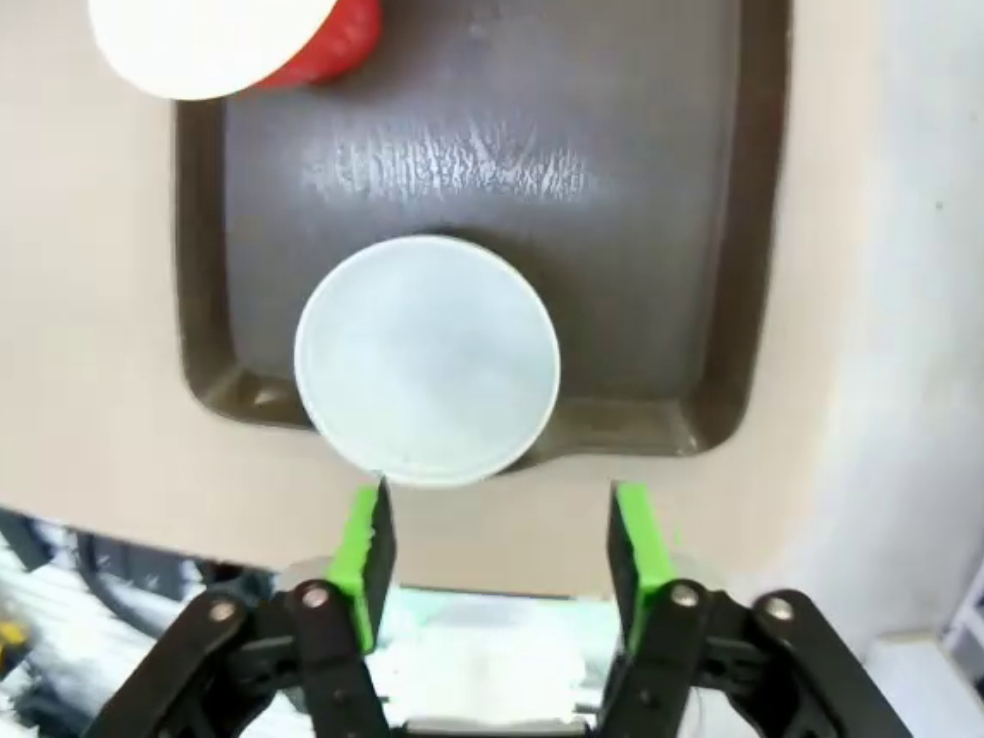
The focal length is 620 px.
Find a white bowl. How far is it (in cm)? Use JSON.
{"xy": [430, 369], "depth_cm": 28.3}
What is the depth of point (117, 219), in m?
0.300
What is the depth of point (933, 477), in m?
1.235
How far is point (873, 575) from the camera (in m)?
1.323
